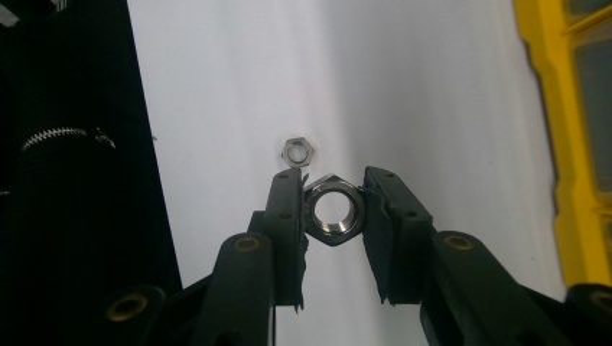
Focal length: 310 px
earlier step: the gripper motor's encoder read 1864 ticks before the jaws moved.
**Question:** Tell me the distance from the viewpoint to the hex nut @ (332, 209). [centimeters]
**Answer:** 23.2 centimeters

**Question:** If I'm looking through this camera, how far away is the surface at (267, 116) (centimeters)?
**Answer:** 23.0 centimeters

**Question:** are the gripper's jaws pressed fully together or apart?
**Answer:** they're apart, with a nut between them.

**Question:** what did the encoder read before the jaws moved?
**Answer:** it read 1864 ticks.

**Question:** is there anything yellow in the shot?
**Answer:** yes, on the right side

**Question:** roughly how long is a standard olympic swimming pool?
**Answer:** it's 50 metres long.

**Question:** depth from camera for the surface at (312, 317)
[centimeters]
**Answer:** 23.2 centimeters

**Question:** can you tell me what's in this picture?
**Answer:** a dark gripper is at a metal hex nut over a white surface, with another nut nearby, black fabric with a zipper on the left and a yellow-edged case on the right.

